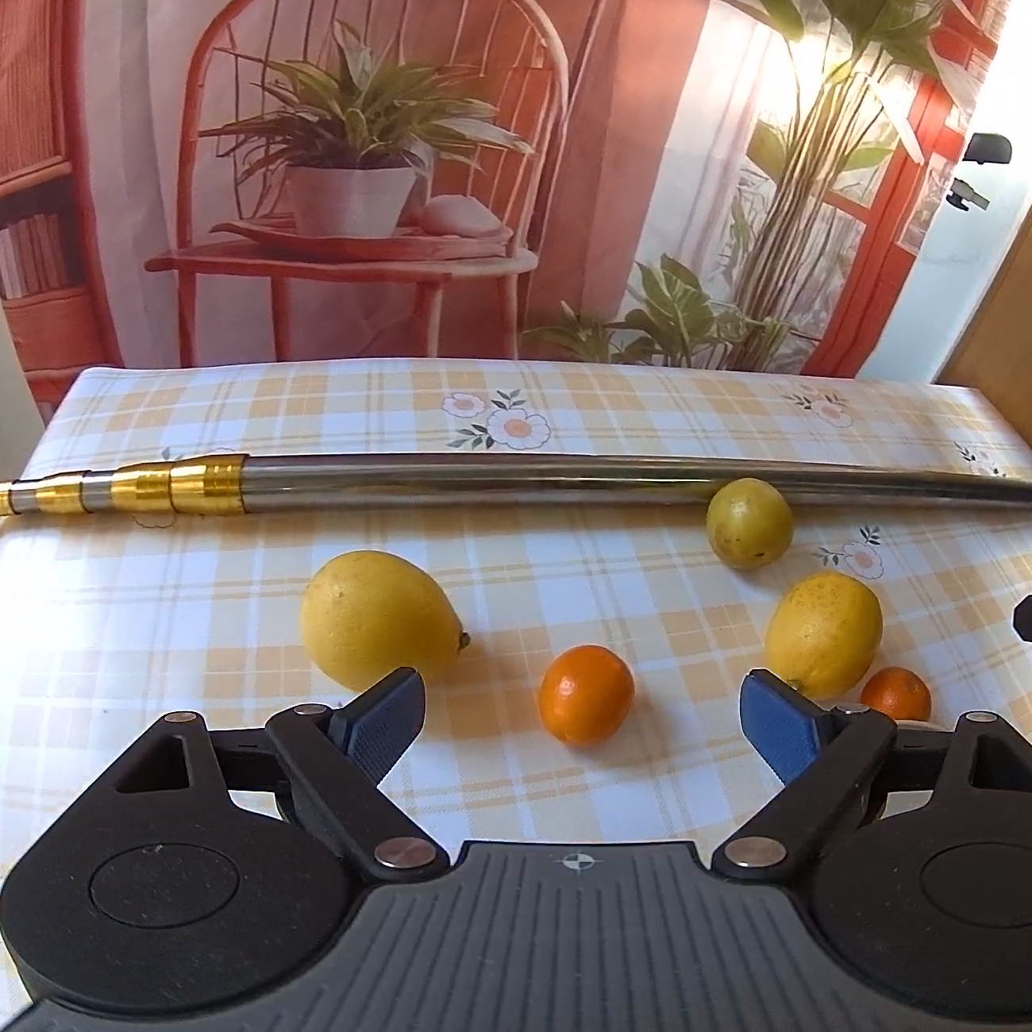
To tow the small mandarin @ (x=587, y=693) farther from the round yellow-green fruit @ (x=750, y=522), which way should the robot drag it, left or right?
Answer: left
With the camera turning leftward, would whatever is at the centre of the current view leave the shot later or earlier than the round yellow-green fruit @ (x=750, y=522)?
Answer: later
